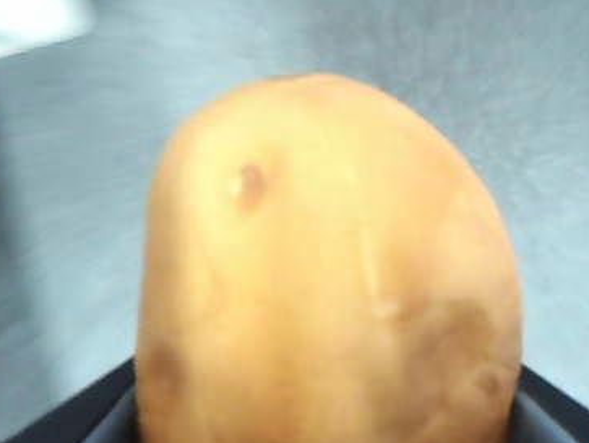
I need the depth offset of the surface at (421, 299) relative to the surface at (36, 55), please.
-17 centimeters.
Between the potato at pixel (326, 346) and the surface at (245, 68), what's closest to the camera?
The potato at pixel (326, 346).
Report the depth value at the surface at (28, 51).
26 centimeters.
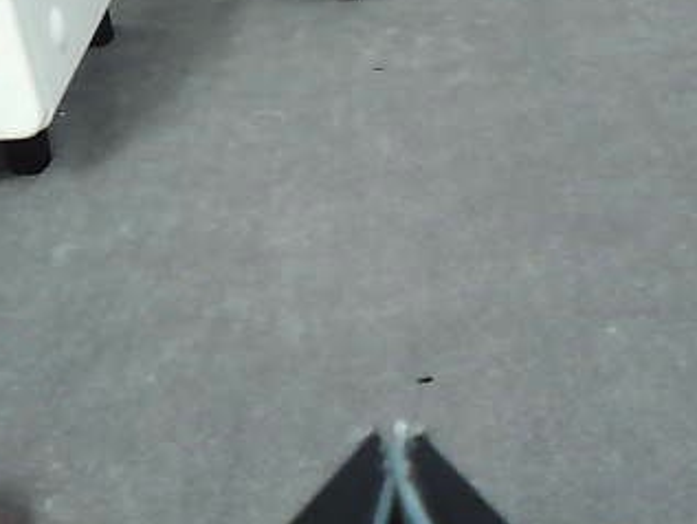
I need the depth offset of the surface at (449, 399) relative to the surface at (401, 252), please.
-7 centimeters.
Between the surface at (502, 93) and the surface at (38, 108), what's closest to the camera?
The surface at (38, 108).
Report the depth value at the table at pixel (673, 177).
41 centimeters.
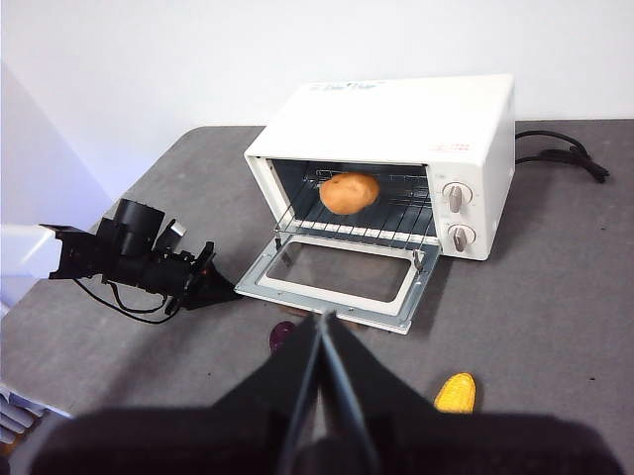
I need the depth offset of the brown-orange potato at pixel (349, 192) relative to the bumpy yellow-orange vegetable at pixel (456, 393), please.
16 centimeters.
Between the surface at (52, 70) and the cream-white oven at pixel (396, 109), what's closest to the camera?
The cream-white oven at pixel (396, 109).
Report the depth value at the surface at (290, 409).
8 centimeters.
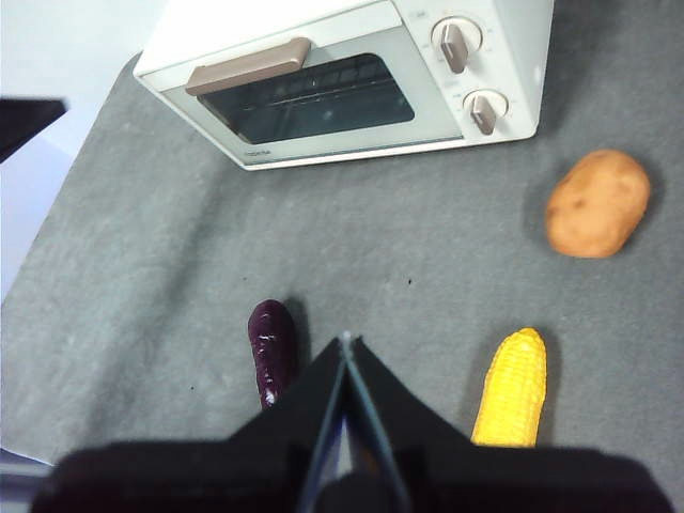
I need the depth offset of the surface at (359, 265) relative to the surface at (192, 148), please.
-26 centimeters.
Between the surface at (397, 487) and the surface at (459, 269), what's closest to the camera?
The surface at (397, 487).
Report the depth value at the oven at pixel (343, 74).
43 centimeters.
